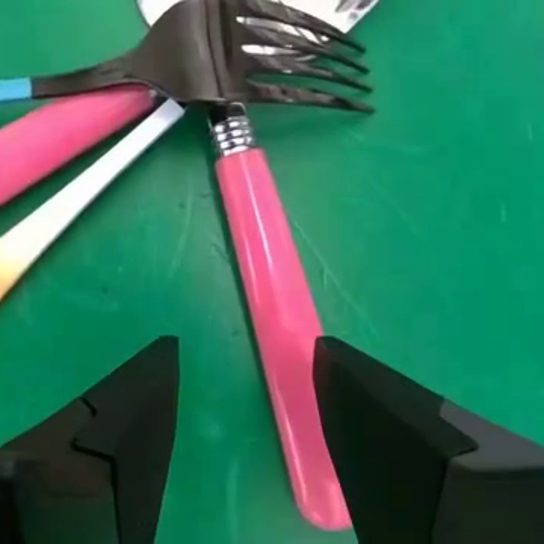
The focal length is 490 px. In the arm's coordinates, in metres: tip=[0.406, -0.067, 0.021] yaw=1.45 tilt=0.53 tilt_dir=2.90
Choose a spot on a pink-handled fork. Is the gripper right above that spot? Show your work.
Pink-handled fork: at (274, 302)
Where the gripper would land: (237, 356)
Error right in the image ≈ 0.008 m
Error up in the image ≈ 0.013 m
Image right, in the arm's axes = (cos(yaw), sin(yaw)) = (cos(1.45), sin(1.45)) = (0.121, 0.993)
Image up, in the arm's axes = (-sin(yaw), cos(yaw)) = (-0.993, 0.121)
Move = error right × image right + error up × image up = 0.008 × (0.121, 0.993) + 0.013 × (-0.993, 0.121) = (-0.012, 0.010) m
Target = tip + move = (0.406, -0.067) + (-0.012, 0.010) = (0.394, -0.057) m
Length of the move = √((-0.012)² + 0.010²) = 0.016 m
Lined up (within 0.02 m)? 0.016 < 0.02, so yes
